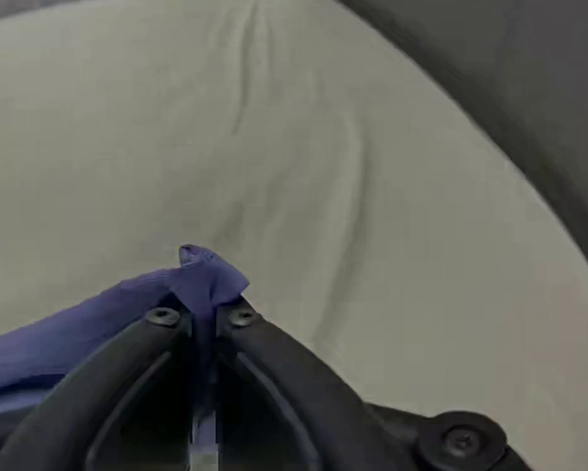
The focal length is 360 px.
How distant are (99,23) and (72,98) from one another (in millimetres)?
310

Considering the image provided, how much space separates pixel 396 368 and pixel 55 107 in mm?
585

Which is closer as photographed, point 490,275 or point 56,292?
point 56,292

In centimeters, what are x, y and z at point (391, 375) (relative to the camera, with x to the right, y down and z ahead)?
(9.6, 13.3, 32.9)

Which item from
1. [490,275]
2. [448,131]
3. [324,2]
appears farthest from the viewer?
[324,2]

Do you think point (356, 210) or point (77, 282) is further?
point (356, 210)

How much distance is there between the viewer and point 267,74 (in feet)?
1.82

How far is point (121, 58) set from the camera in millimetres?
546

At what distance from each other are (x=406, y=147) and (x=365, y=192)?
114 mm

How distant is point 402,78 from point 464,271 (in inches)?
14.62

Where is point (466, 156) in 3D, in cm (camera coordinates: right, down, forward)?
(26.2, -10.0, 50.2)

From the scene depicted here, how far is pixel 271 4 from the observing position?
73.0 cm

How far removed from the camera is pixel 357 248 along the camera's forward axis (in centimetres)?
39.8

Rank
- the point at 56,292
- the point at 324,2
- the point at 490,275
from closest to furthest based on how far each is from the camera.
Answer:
the point at 56,292, the point at 490,275, the point at 324,2

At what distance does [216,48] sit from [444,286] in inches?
21.51

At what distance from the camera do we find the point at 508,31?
42.8 cm

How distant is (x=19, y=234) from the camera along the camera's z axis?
0.33 m

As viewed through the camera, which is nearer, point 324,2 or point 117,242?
point 117,242

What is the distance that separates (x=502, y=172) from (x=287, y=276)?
366 millimetres

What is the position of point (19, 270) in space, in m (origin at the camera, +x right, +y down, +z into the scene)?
(-0.287, 0.055, 0.313)

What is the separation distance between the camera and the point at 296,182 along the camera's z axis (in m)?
0.44

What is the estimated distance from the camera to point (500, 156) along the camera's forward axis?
1.683 feet

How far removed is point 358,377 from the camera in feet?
1.06
